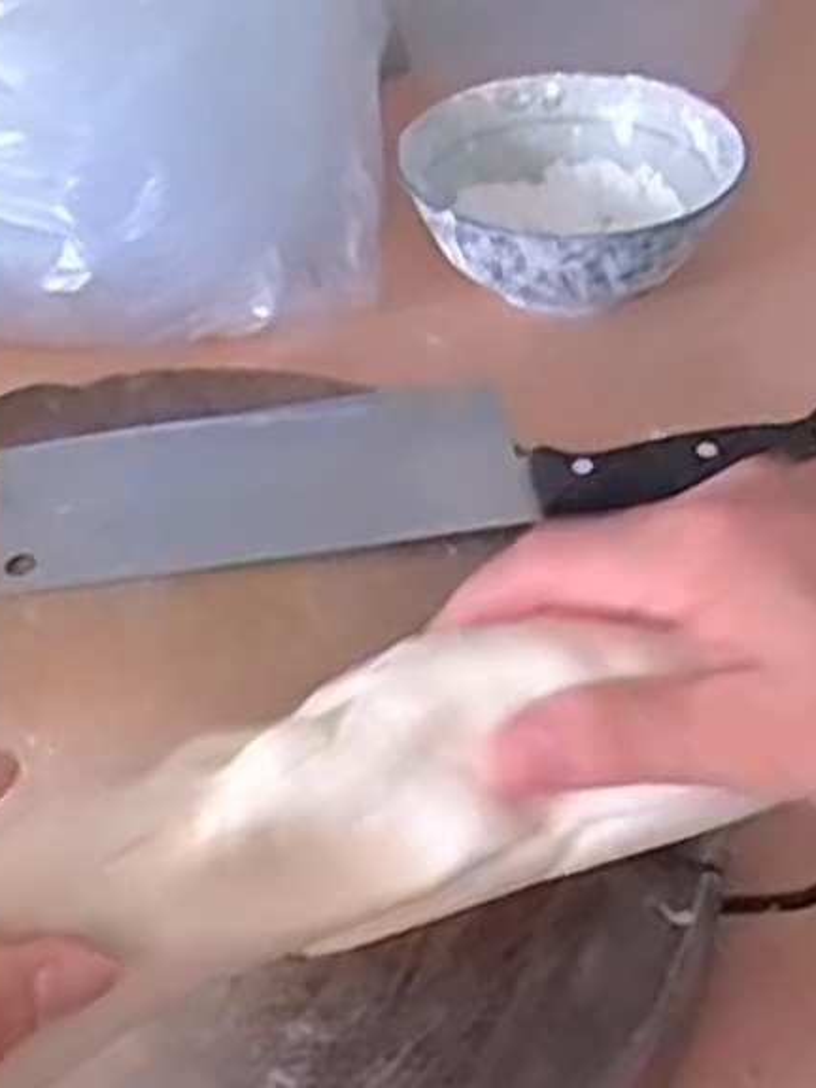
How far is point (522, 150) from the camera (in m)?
0.627
